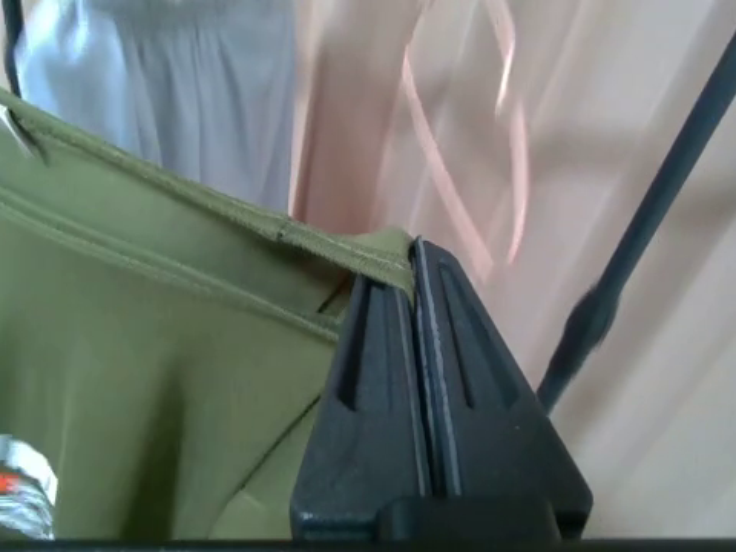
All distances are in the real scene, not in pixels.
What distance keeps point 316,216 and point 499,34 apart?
1.115 ft

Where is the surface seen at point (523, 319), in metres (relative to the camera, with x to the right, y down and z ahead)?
(0.217, 0.061, 0.683)

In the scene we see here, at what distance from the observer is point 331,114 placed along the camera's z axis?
2.070ft

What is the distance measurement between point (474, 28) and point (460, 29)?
0.049ft

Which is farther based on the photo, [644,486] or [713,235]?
[644,486]

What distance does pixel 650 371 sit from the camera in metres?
0.648

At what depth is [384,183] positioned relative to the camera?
0.661m

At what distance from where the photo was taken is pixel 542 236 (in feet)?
2.018

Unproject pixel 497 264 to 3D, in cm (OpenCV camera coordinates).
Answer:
(17.5, -1.5, 66.0)

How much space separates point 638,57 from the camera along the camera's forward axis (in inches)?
19.15

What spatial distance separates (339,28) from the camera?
0.574 meters

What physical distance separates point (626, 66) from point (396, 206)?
309 mm

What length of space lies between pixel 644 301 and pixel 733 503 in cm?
37.8

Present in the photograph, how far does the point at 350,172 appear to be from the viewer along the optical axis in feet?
2.200

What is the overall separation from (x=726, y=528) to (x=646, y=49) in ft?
2.343

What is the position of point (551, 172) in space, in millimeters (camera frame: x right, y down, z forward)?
(214, -120, 573)

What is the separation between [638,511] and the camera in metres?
0.778

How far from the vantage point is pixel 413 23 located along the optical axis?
548mm

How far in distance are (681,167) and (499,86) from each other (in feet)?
0.900
